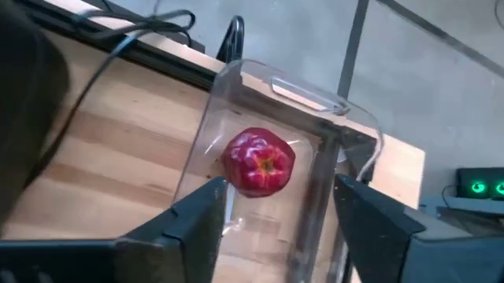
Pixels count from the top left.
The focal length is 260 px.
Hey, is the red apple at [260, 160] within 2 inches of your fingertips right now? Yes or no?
No

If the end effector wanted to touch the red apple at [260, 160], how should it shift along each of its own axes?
0.3 inches left / 1.6 inches down / 4.5 inches forward

